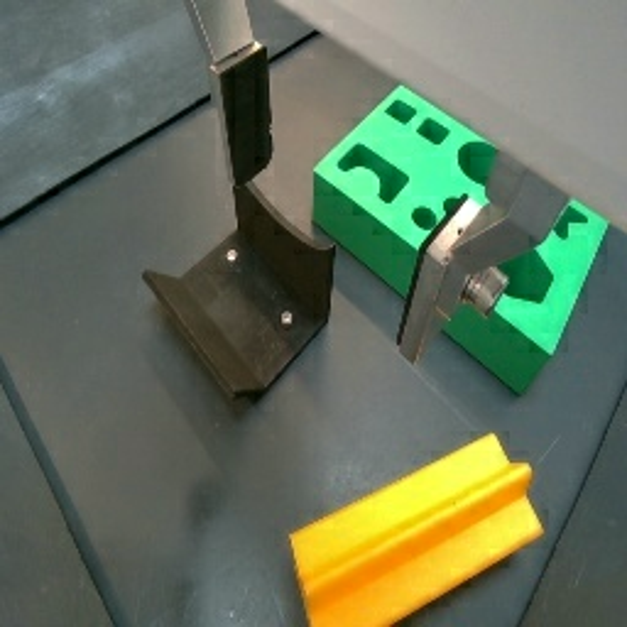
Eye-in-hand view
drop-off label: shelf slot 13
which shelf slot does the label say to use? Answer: the label says to use shelf slot 13.
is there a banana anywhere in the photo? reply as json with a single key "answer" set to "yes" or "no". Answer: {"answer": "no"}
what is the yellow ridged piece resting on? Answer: a dark grey flat surface
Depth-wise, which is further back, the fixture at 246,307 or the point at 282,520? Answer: The fixture at 246,307.
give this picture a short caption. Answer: gripper above colourful parts on a dark surface
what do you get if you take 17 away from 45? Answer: 45 minus 17 is 28.
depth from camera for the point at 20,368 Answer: Around 31.6 cm.
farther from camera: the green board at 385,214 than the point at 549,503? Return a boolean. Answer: True
